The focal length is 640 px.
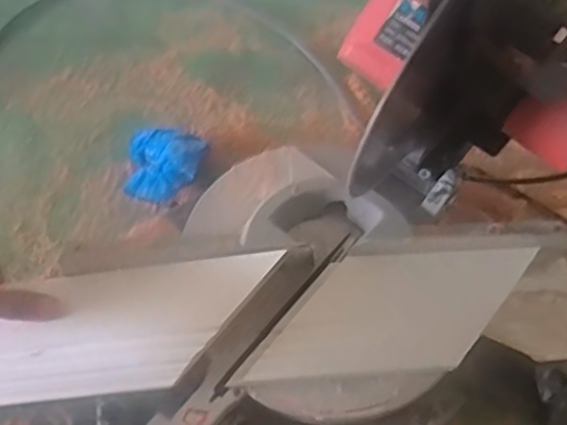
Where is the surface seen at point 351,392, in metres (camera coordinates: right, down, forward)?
(0.055, 0.145, 0.519)

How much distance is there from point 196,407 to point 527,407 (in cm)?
31.2

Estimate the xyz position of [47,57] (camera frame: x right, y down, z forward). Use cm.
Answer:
(-27.6, -18.2, 74.3)

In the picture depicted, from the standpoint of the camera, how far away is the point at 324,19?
81.1cm

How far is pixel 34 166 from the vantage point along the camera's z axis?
679 mm

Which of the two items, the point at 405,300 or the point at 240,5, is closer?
the point at 405,300

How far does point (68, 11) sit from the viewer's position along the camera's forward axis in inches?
30.97

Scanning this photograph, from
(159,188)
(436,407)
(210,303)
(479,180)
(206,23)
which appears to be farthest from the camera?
(206,23)

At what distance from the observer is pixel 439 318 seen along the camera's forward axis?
53.7 centimetres

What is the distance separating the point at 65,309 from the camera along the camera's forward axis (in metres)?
0.504

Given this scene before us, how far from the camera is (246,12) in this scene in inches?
31.67

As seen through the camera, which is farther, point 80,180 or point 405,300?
point 80,180

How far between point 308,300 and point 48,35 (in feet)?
1.567

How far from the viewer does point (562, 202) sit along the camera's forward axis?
0.717 m

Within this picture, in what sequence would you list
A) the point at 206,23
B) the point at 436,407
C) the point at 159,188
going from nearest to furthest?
the point at 436,407 → the point at 159,188 → the point at 206,23

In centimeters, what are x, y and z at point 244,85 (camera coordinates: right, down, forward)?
(-4.6, -15.0, 75.9)

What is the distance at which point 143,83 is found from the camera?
0.738 meters

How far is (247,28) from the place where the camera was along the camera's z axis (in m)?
0.793

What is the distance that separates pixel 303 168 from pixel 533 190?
27.8 cm

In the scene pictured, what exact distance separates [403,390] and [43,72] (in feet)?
1.728

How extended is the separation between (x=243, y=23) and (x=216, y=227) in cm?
33.0

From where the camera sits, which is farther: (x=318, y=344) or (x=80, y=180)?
(x=80, y=180)

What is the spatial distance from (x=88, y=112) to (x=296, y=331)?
36.6cm
